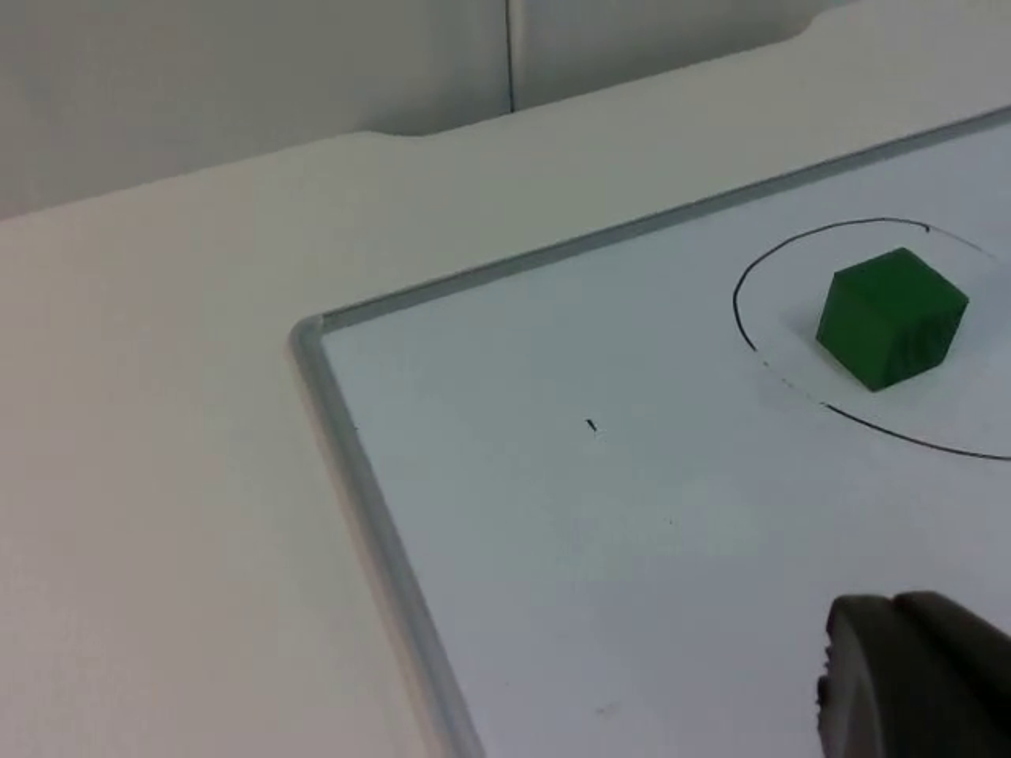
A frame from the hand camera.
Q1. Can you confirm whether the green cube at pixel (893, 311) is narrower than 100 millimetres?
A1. yes

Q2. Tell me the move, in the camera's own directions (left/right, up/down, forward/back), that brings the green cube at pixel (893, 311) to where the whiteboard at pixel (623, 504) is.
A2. left: 141 millimetres, down: 98 millimetres, back: 16 millimetres

